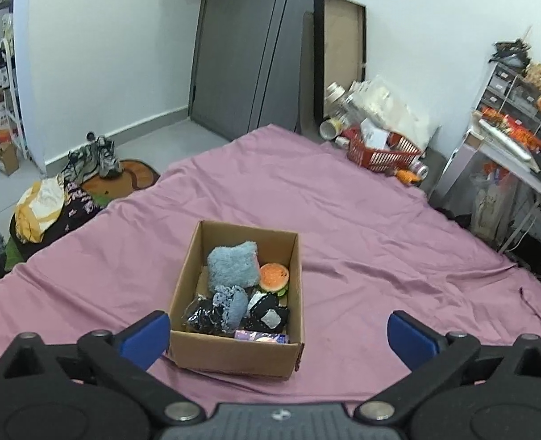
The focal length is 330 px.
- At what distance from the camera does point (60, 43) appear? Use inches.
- Maybe 39.5 inches.
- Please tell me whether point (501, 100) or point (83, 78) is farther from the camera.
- Point (83, 78).
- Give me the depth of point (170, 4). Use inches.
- Estimated at 51.1 inches.
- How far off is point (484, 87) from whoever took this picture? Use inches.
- 32.1 inches.
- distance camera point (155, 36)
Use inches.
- Estimated at 53.5 inches.
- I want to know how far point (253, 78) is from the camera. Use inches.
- Maybe 59.2 inches.
